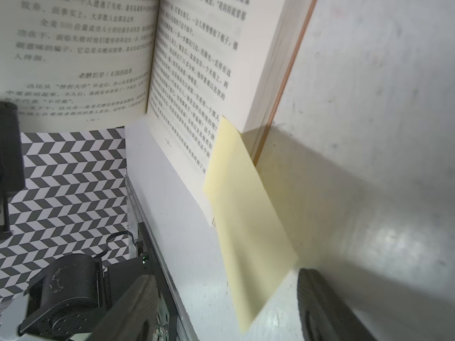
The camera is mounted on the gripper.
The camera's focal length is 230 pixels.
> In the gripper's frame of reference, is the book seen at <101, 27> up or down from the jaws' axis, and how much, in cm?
up by 8.4
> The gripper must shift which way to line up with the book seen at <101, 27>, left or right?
left
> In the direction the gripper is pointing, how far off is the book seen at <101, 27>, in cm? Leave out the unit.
9.6
